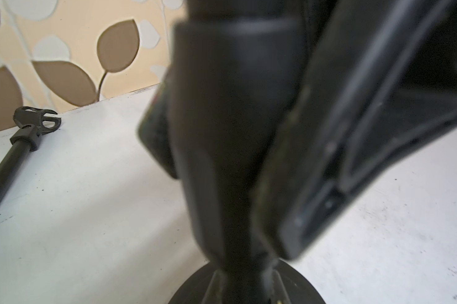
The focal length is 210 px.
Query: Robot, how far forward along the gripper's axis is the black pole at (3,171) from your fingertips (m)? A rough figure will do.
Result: 0.14 m.
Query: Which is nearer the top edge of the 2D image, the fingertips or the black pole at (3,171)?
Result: The black pole at (3,171).
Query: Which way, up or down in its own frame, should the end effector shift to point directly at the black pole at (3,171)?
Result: Down.
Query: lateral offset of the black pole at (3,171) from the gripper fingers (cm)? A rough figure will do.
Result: Left: 27 cm.
